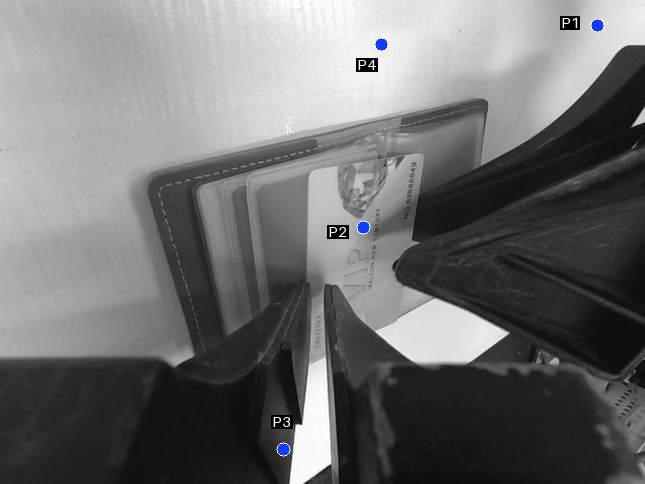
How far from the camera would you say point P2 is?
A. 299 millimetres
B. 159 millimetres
B. 159 millimetres
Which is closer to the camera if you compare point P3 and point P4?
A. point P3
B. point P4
A. point P3
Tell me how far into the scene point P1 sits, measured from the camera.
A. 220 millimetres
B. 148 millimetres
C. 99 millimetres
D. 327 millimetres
A. 220 millimetres
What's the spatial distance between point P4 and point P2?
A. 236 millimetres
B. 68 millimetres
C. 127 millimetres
B. 68 millimetres
